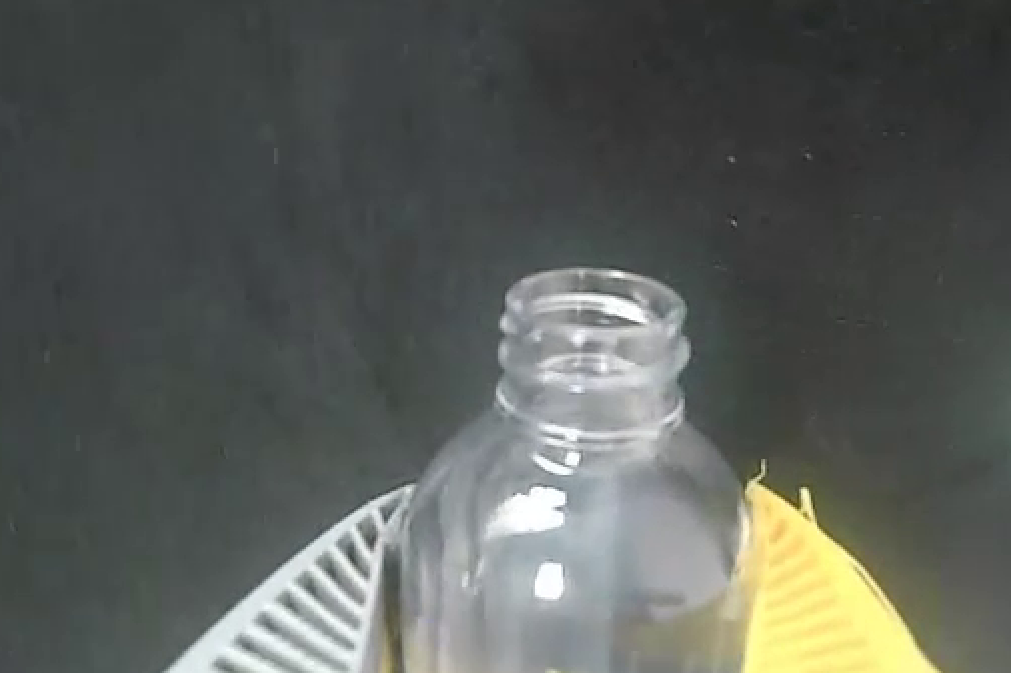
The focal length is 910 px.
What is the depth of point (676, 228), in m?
0.18
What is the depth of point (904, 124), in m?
0.18
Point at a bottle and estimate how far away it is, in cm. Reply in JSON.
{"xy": [574, 610], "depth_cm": 10.0}
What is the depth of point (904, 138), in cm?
17.8
